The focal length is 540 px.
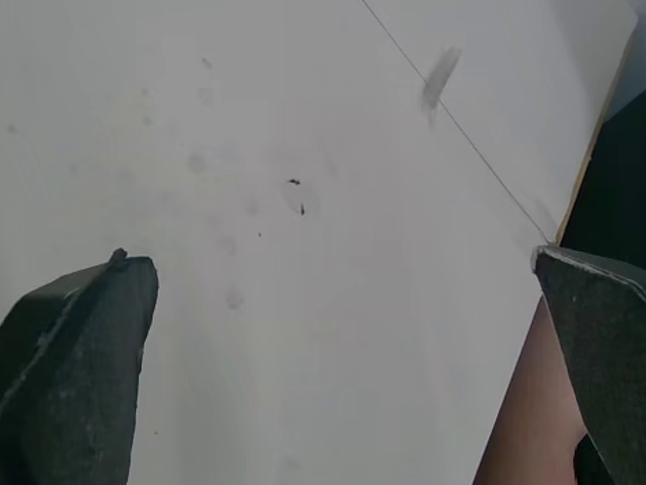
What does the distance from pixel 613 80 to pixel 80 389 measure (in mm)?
485

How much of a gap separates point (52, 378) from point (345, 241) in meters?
0.16

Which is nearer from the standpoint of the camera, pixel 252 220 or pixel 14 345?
pixel 14 345

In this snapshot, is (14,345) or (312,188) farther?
(312,188)

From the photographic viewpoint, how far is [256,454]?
171 mm

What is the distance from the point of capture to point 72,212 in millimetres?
157

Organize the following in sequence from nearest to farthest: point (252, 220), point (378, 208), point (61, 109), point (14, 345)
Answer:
point (14, 345) → point (61, 109) → point (252, 220) → point (378, 208)

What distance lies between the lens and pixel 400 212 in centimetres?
24.3

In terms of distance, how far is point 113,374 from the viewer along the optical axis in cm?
7.9

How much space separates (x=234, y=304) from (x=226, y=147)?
58 millimetres

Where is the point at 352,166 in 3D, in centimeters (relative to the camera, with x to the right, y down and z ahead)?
(1.3, -3.3, 23.3)

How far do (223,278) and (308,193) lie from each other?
5.3cm

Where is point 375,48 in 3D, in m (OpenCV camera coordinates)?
(0.026, -0.097, 0.264)

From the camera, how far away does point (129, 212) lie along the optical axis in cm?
16.8

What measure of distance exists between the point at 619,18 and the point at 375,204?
407 millimetres

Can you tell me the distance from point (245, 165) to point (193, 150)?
0.02 meters

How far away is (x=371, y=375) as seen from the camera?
0.21m

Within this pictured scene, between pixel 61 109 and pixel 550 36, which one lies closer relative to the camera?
pixel 61 109

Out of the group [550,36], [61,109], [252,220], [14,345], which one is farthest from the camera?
[550,36]

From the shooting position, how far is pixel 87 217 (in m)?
0.16

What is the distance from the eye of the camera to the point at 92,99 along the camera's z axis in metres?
0.17

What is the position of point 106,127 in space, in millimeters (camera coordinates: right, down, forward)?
(-70, -37, 171)

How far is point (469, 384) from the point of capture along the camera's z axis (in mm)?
238
